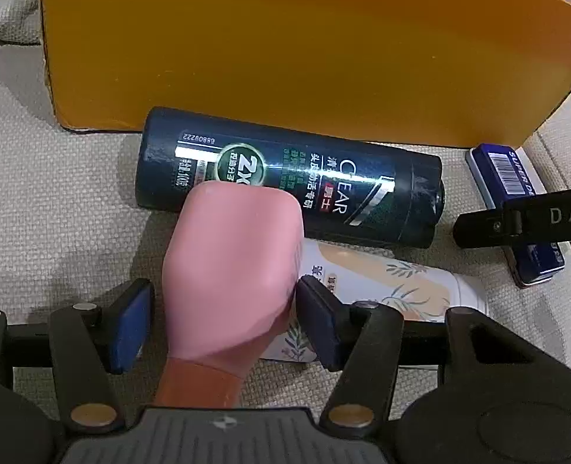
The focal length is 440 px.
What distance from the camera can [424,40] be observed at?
0.169m

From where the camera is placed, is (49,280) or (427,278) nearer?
(49,280)

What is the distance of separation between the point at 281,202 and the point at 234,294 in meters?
0.032

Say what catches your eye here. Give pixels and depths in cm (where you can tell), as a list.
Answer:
- dark Clear shampoo bottle (293, 179)
- white floral bottle (399, 284): 17.0 cm
- pink bottle (231, 261): 12.6 cm

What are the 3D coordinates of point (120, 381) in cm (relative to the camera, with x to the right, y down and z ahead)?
(-5.6, 5.4, 14.0)

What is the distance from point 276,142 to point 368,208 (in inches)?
1.84

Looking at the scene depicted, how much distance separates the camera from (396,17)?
0.156m

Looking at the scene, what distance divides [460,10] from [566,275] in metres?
0.179

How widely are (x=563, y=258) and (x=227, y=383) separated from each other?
0.681ft

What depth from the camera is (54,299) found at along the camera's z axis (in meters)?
0.148

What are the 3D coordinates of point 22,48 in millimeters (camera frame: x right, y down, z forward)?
(-148, -103, 201)

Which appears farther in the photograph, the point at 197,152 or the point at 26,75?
the point at 26,75

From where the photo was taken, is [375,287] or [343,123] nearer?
[375,287]

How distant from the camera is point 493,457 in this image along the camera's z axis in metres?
0.052

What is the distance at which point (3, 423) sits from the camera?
0.052 m

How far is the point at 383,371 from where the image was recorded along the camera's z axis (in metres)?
0.077

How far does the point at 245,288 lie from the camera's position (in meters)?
0.125

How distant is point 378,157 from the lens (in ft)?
0.598
